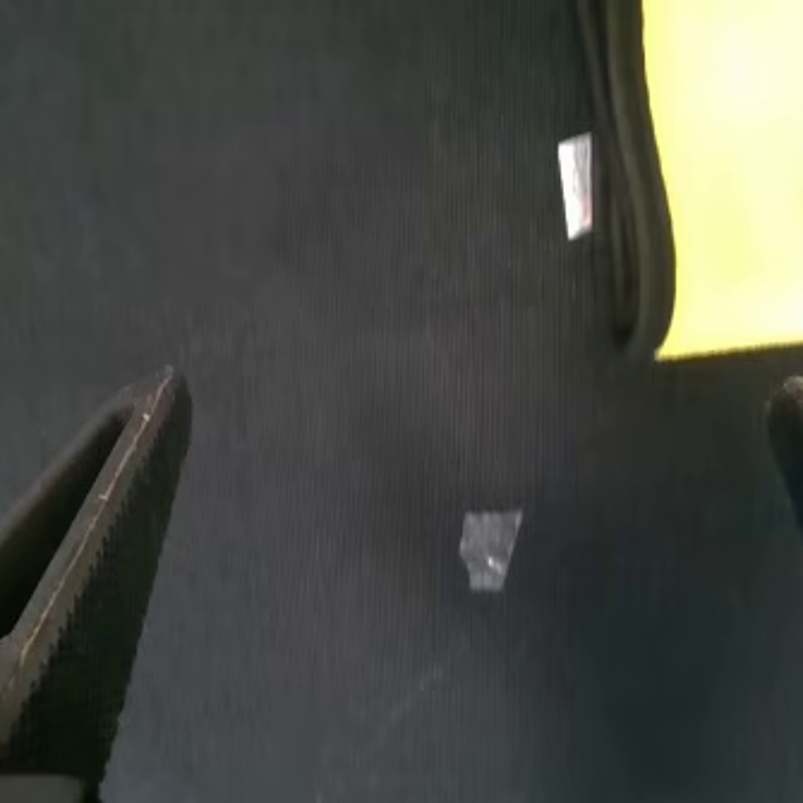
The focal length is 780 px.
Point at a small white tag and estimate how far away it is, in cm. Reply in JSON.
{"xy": [576, 147], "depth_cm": 21.5}
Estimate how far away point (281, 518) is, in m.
0.241
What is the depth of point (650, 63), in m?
0.204
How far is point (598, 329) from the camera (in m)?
0.229
